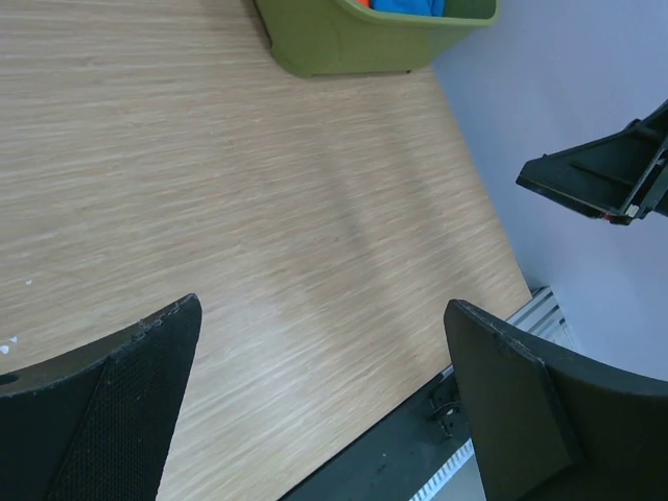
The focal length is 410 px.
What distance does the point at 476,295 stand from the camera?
712 mm

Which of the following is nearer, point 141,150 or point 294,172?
point 141,150

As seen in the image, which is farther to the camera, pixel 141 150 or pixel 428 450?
pixel 428 450

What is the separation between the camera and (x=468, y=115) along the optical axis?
2.744ft

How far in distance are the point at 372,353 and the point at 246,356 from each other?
0.180m

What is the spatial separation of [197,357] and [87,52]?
0.364 m

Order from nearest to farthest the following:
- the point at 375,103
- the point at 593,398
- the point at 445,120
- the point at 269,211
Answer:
the point at 593,398
the point at 269,211
the point at 375,103
the point at 445,120

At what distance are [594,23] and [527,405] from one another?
770mm

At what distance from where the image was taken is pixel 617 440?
62mm

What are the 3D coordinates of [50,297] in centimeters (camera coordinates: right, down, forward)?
(-26.9, 4.3, 38.4)

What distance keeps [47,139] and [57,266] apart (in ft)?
0.440

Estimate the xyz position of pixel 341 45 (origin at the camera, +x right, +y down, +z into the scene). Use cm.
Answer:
(0.9, -27.5, 54.0)

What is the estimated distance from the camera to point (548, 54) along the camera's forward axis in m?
0.698

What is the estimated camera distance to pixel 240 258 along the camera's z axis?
1.626 feet

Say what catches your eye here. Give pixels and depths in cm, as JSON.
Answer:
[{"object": "bin", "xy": [355, 47], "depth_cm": 55.6}]

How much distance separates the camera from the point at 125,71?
1.564 ft

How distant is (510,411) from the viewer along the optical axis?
0.317ft

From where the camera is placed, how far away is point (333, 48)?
547mm
